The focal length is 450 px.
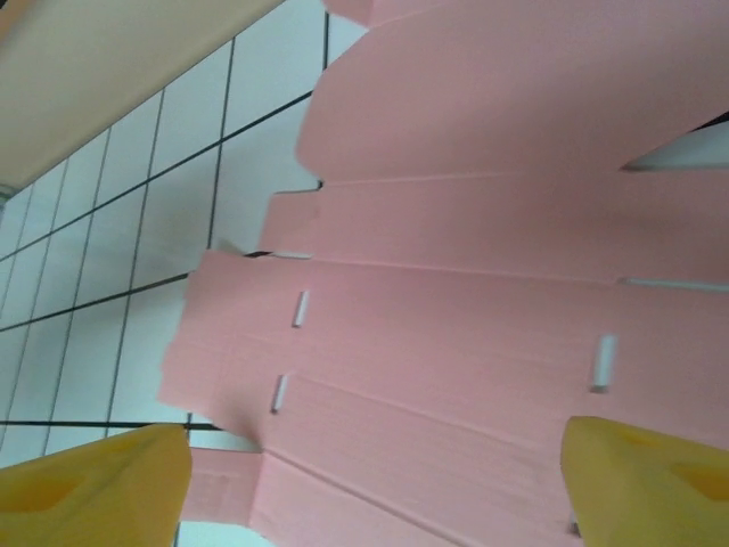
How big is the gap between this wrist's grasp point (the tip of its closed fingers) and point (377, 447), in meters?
0.107

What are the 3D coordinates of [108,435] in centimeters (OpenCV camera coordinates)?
(-18.5, 11.4, 32.3)

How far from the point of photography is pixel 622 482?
7.3 cm

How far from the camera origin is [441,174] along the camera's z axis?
0.209 m

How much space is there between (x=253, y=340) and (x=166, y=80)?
1.000 feet

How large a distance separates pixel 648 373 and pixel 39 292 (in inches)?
21.55

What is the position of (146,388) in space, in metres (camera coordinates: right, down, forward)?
(-0.150, 0.076, 0.309)

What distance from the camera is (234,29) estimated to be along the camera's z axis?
36.8 centimetres

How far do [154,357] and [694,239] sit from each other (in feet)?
1.022

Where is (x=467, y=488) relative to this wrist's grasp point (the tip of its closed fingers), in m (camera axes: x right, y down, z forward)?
(0.036, 0.044, 0.074)

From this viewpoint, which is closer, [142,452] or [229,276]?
[142,452]

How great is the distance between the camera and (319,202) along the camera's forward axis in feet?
0.829

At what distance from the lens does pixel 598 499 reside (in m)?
0.080

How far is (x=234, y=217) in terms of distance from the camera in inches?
11.75

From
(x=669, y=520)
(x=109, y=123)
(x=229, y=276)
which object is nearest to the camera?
(x=669, y=520)

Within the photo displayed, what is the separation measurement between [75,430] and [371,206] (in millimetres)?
305

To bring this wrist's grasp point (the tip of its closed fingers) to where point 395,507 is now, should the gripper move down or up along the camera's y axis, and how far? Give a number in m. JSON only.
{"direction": "down", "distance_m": 0.058}

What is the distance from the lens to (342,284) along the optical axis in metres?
0.228

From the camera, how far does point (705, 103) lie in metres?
0.152

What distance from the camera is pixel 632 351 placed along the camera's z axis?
0.147m

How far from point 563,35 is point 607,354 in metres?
0.135

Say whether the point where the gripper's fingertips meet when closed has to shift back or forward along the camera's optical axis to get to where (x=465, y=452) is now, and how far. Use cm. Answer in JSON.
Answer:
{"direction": "forward", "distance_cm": 7.7}

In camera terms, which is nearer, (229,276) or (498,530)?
(498,530)

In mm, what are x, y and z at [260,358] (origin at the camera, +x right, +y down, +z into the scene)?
(-58, 44, 250)

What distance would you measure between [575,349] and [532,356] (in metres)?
0.015

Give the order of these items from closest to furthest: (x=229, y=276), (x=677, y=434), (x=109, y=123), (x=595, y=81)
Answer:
1. (x=677, y=434)
2. (x=595, y=81)
3. (x=229, y=276)
4. (x=109, y=123)
